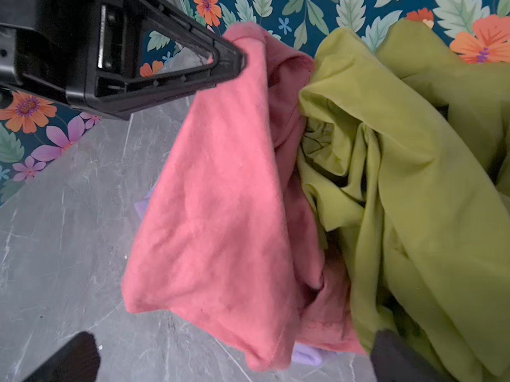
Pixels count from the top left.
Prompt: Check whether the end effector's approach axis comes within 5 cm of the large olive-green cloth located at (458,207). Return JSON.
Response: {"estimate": false}

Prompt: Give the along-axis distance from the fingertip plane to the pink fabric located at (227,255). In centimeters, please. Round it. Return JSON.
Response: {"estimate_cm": 7}

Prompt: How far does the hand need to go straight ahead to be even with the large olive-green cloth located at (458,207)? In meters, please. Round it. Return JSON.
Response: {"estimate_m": 0.07}

